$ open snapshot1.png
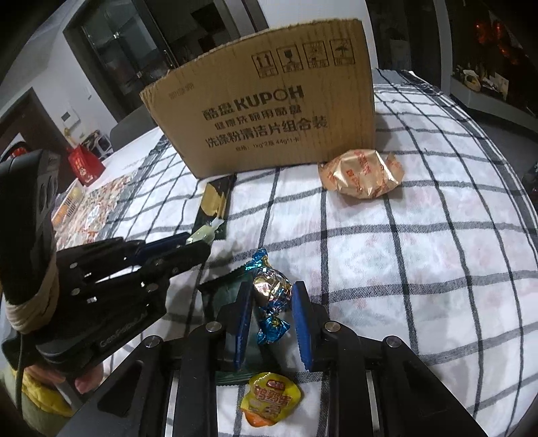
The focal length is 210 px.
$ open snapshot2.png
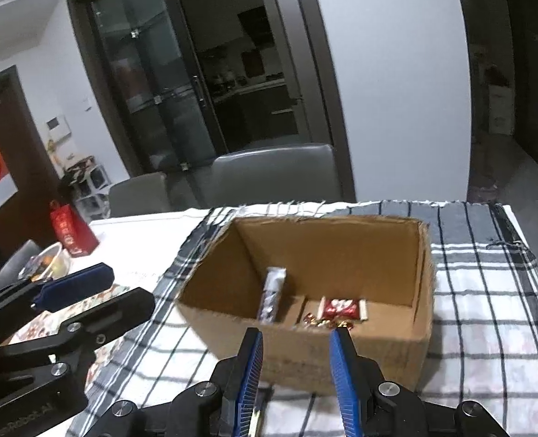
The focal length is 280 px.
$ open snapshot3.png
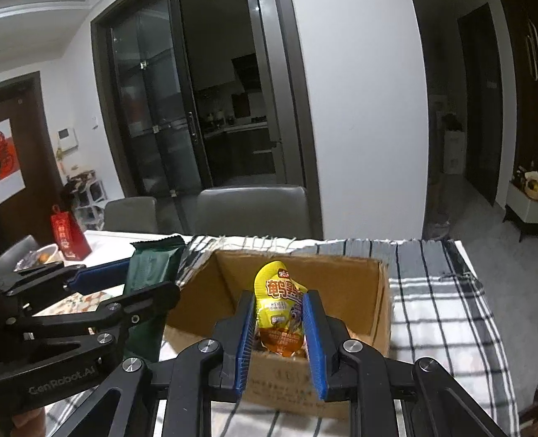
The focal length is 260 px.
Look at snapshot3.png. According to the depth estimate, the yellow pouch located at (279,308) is 11cm from the camera.
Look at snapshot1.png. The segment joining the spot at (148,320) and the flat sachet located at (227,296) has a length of 7cm.
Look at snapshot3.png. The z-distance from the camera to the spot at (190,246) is 71cm.
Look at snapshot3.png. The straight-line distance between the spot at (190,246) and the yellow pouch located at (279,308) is 64cm.
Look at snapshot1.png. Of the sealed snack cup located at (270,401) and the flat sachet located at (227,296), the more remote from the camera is the flat sachet.
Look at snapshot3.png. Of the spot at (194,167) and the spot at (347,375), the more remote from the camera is the spot at (194,167).
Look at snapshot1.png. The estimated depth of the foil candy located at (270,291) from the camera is 12cm.
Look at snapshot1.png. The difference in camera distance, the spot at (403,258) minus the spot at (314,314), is 5cm.
